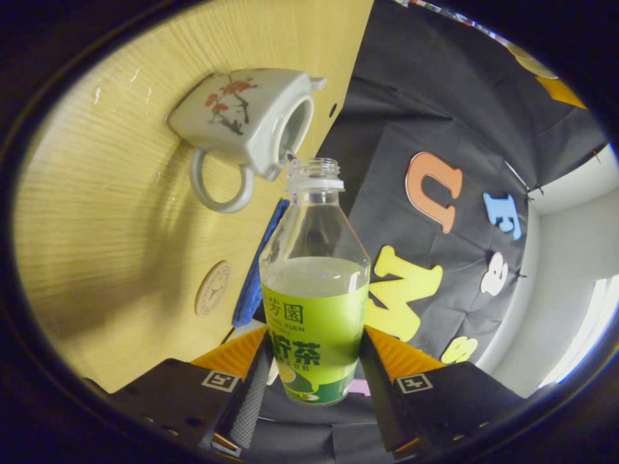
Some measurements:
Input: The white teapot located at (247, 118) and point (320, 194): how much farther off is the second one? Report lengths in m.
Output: ~0.031 metres
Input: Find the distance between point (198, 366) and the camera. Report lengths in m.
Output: ~0.066 metres
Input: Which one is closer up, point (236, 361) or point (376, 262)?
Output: point (236, 361)
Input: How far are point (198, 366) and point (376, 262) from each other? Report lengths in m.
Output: ~0.708 metres
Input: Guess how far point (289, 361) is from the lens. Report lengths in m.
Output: ~0.100 metres
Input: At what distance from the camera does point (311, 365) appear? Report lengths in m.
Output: ~0.096 metres
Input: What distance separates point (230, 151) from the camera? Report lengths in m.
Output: ~0.084 metres
